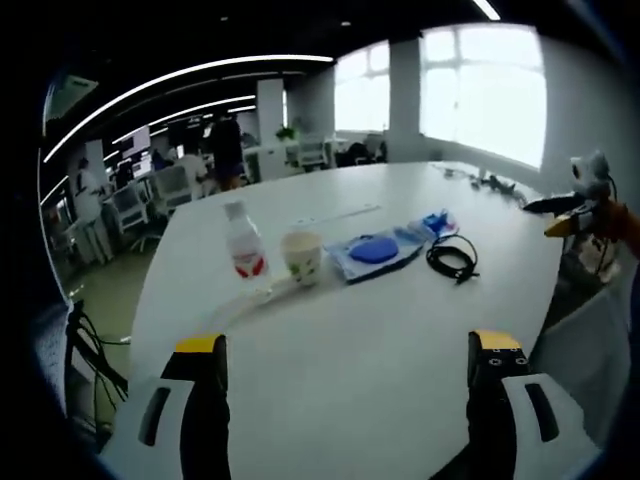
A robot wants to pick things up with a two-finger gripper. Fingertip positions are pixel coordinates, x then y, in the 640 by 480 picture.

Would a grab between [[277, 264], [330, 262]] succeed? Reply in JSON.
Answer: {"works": true}

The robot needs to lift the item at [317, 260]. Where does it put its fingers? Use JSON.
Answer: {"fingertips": [[281, 269], [328, 258]]}

